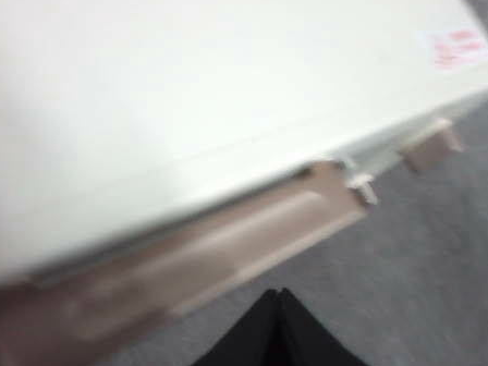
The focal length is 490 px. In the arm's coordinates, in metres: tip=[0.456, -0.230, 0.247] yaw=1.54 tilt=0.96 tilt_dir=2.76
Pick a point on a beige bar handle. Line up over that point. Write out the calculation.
Beige bar handle: at (182, 258)
Where the gripper would land: (240, 348)
Error right in the image ≈ -0.019 m
Error up in the image ≈ 0.026 m
Image right, in the arm's axes = (cos(yaw), sin(yaw)) = (cos(1.54), sin(1.54)) = (0.031, 1.000)
Image up, in the arm's axes = (-sin(yaw), cos(yaw)) = (-1.000, 0.031)
Move = error right × image right + error up × image up = -0.019 × (0.031, 1.000) + 0.026 × (-1.000, 0.031) = (-0.027, -0.018) m
Target = tip + move = (0.456, -0.230) + (-0.027, -0.018) = (0.429, -0.248) m
Distance to move = √((-0.027)² + (-0.018)²) = 0.032 m
Lined up to begin with (within 0.02 m)? 0.032 ≥ 0.02, so no
